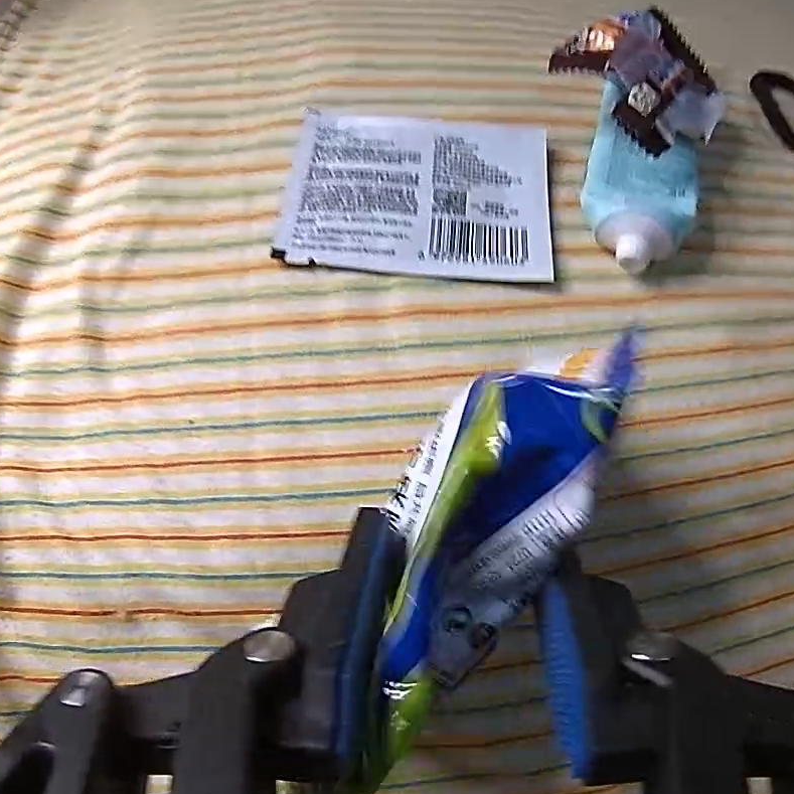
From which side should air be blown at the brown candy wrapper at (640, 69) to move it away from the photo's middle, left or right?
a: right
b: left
b
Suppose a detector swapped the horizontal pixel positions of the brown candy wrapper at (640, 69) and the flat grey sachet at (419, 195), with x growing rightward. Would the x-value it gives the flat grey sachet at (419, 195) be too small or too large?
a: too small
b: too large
b
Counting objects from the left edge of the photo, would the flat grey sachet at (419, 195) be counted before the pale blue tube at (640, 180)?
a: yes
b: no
a
